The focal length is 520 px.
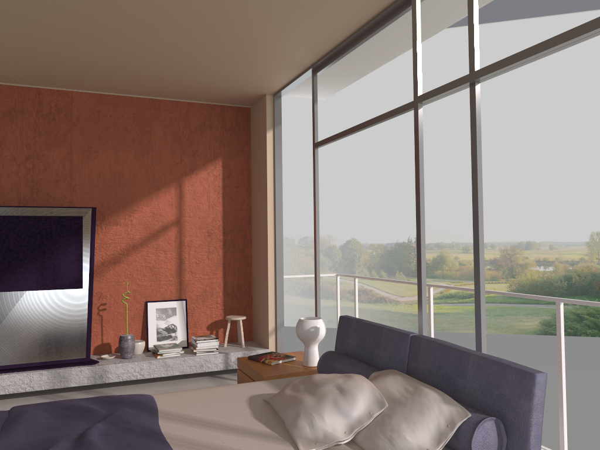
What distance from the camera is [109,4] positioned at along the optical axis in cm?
367

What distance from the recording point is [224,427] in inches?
99.7

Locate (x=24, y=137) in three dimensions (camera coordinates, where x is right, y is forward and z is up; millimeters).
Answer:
(-2894, 5455, 913)

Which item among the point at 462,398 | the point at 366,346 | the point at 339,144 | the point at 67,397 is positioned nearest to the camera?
the point at 462,398

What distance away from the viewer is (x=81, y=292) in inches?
205

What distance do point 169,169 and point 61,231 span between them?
140 centimetres

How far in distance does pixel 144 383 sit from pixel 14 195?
93.8 inches

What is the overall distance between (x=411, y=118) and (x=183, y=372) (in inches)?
739

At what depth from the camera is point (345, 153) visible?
903 inches

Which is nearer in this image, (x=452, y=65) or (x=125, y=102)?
(x=125, y=102)

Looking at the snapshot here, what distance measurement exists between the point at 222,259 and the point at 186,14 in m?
3.11

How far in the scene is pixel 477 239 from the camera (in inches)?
117

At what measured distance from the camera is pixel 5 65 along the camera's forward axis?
487cm

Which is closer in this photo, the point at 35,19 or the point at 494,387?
the point at 494,387

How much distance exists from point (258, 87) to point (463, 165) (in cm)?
1744

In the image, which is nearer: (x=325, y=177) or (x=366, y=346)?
(x=366, y=346)

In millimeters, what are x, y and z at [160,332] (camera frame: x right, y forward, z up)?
(-1569, 5858, -1212)

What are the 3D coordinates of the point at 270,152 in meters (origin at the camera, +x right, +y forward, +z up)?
(-0.34, 5.91, 0.83)

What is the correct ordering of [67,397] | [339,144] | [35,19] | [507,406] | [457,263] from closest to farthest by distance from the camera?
[507,406]
[35,19]
[67,397]
[457,263]
[339,144]

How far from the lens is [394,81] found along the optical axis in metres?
22.4

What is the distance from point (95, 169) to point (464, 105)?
61.6 feet

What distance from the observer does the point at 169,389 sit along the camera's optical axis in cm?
522

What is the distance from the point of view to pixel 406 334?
9.34 ft
